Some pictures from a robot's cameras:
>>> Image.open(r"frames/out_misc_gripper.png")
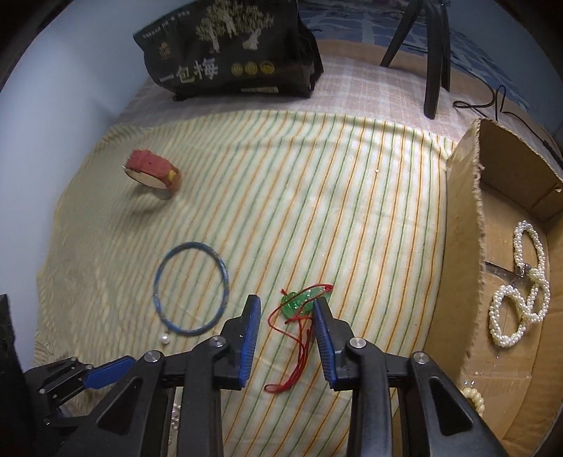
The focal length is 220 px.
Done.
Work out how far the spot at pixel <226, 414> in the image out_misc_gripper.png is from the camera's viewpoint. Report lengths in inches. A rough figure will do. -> about 5 in
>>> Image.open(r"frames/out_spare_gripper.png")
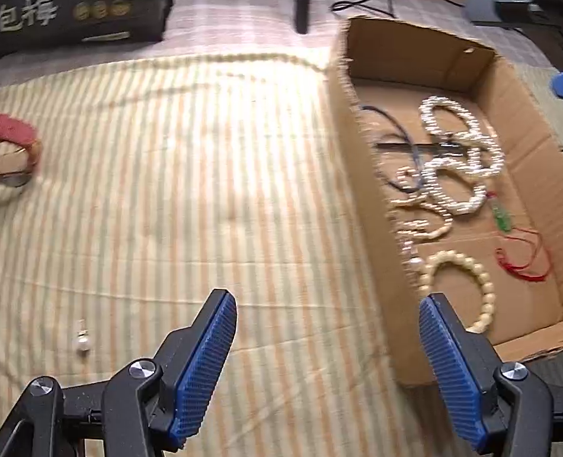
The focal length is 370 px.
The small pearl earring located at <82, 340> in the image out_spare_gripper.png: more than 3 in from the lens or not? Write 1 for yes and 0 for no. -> 1
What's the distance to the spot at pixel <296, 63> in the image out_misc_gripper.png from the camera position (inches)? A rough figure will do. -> about 6 in
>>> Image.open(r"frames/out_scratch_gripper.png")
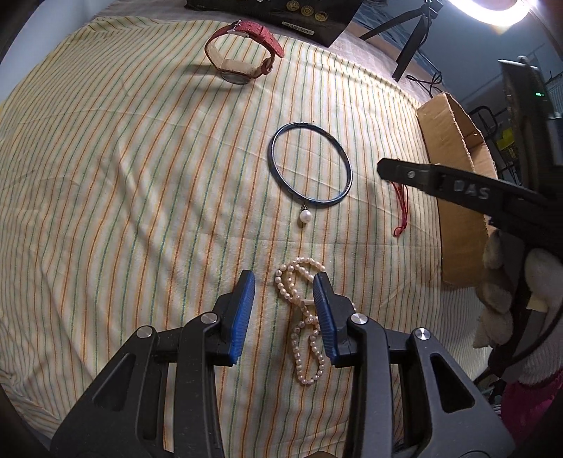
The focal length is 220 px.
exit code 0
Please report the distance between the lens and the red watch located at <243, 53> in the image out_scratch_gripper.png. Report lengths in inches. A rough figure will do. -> about 7 in
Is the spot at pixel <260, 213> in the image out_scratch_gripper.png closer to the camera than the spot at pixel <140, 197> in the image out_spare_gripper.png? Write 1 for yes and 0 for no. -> 1
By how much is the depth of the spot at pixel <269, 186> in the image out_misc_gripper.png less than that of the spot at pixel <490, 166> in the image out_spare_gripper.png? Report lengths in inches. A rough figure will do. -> 4 in
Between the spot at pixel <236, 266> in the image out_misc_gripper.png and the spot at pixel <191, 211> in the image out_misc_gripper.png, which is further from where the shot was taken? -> the spot at pixel <191, 211> in the image out_misc_gripper.png
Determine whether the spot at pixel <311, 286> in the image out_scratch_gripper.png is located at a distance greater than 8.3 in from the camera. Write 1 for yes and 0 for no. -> 0
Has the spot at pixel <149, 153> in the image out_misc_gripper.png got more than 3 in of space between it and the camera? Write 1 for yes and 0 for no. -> 1
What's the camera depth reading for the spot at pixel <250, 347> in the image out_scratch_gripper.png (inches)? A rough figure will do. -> about 4 in
